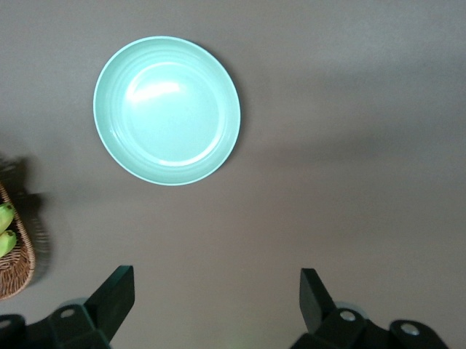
the plate - width: 19.9 cm
more remote of the plate and the basket: the basket
